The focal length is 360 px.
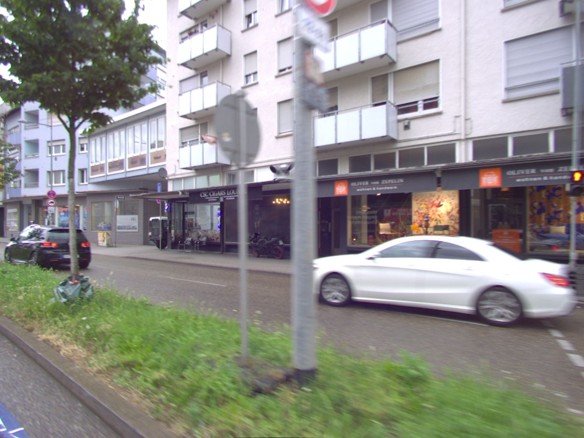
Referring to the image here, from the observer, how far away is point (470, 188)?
1019cm

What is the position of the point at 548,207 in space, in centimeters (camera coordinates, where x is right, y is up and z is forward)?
(900, 38, 1325)

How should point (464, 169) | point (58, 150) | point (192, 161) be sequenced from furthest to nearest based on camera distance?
point (58, 150), point (192, 161), point (464, 169)

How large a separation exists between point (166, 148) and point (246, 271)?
40.0ft

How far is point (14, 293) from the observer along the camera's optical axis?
634cm

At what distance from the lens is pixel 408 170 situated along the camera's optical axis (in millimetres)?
10937

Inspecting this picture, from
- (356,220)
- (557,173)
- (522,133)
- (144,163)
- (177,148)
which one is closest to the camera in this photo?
(557,173)

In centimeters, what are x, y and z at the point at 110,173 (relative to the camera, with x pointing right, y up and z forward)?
(-1393, 341, 2735)

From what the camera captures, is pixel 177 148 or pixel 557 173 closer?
pixel 557 173

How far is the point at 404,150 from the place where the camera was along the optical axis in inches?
541

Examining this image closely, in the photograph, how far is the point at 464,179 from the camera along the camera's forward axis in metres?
10.3

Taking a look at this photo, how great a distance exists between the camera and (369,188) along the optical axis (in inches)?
467

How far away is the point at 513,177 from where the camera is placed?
9.62 meters

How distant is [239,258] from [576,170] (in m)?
12.8

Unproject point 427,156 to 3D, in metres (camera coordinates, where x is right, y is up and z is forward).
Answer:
(4.77, 2.16, 13.09)

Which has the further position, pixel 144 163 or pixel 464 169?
pixel 144 163

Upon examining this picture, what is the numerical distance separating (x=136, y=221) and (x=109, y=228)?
275 cm

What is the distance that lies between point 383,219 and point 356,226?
1676mm

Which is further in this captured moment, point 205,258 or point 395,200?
point 395,200

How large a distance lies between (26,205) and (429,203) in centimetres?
4001

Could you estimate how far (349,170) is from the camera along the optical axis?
49.1 ft

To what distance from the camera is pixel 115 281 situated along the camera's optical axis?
32.9ft

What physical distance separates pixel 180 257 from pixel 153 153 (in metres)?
8.92
